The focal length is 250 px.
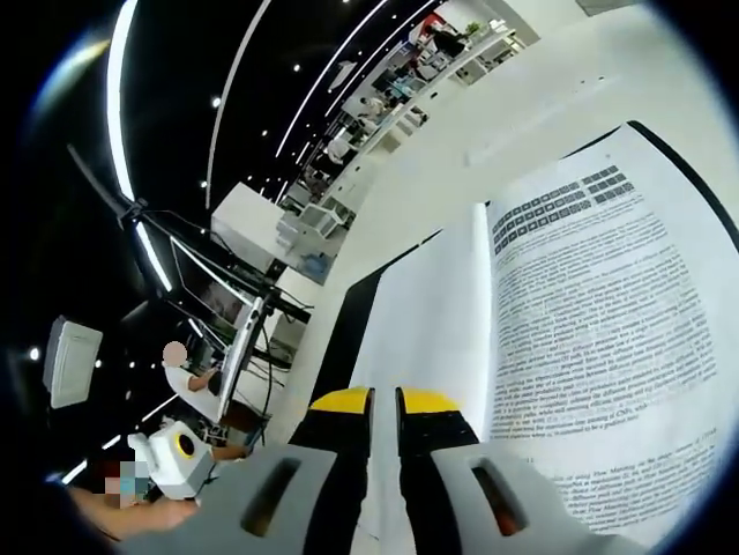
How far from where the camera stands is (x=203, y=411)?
1508 millimetres

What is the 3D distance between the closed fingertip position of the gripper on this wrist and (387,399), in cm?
8.4

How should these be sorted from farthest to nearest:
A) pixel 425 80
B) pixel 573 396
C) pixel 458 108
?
1. pixel 425 80
2. pixel 458 108
3. pixel 573 396

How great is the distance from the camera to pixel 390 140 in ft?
8.784

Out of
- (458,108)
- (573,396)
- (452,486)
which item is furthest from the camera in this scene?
(458,108)

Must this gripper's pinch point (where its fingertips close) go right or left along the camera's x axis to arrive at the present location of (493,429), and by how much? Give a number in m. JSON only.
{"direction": "right", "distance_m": 0.059}

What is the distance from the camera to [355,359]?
294 millimetres

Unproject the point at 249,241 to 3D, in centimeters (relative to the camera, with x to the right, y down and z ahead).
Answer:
(-224.7, -72.5, 376.9)

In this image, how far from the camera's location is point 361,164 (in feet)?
7.657

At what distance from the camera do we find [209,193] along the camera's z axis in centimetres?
325.4

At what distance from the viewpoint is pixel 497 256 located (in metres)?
0.174

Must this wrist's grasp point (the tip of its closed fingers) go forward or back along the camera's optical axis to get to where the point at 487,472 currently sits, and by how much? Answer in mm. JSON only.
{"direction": "back", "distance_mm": 73}

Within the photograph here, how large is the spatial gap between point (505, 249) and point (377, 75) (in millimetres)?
5649

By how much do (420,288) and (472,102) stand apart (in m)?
0.565

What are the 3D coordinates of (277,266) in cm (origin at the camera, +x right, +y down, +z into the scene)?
(-183.8, -29.6, 413.6)

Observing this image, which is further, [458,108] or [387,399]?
[458,108]

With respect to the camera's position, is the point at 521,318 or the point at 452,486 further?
the point at 521,318

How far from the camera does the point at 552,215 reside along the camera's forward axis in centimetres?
14.1

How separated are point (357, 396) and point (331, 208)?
3286mm

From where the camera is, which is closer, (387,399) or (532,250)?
(532,250)

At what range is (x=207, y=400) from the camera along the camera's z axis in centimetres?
155.4

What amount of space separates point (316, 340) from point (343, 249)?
0.974ft

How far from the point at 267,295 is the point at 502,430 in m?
0.513

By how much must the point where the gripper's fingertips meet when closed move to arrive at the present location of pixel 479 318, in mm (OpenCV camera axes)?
(66, -37, 34)

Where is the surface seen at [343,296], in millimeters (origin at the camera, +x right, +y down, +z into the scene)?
(-67, 26, 453)

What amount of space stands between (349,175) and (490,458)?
273.8 cm

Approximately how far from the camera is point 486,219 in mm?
207
